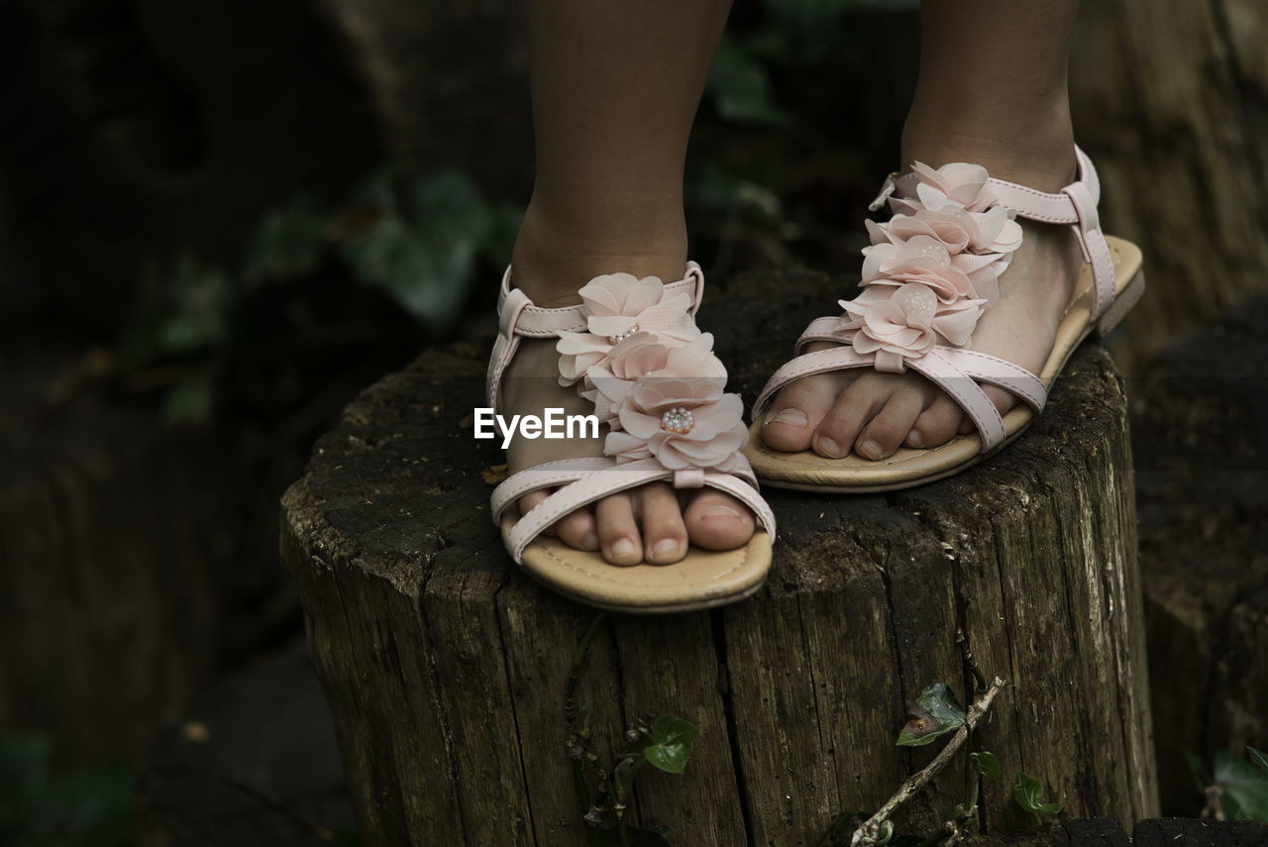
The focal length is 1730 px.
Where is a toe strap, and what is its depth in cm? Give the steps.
Pixel: (936, 370)
Edge pixels: (777, 370), (1045, 390)
Span in the image = sqrt((1045 - 777)^2 + (390 - 370)^2) = 269 px
Physical span: about 8.2 cm
Distance from the camera = focal length * physical span / span in the image = 1730 * 8.2 / 269 = 52.7 cm
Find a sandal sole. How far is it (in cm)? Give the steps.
Pixel: (650, 579)
Edge pixels: (525, 571), (764, 581)
Span in the image = sqrt((764 - 525)^2 + (581 - 571)^2) = 239 px
Physical span: about 6.6 cm
Distance from the camera = focal length * physical span / span in the image = 1730 * 6.6 / 239 = 47.8 cm
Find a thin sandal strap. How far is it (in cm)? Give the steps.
Pixel: (619, 484)
Edge pixels: (512, 528), (748, 482)
Span in the image = sqrt((748 - 512)^2 + (528 - 482)^2) = 240 px
Physical span: about 6.8 cm
Distance from the camera = focal length * physical span / span in the image = 1730 * 6.8 / 240 = 49.0 cm
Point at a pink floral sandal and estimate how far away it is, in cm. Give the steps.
Pixel: (943, 316)
Edge pixels: (780, 487), (1096, 175)
Span in the image = sqrt((1096 - 780)^2 + (487 - 175)^2) = 444 px
Physical span: about 13.8 cm
Distance from the camera = focal length * physical span / span in the image = 1730 * 13.8 / 444 = 53.8 cm
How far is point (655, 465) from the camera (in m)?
0.500
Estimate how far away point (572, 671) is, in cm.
49.2
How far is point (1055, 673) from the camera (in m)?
0.526
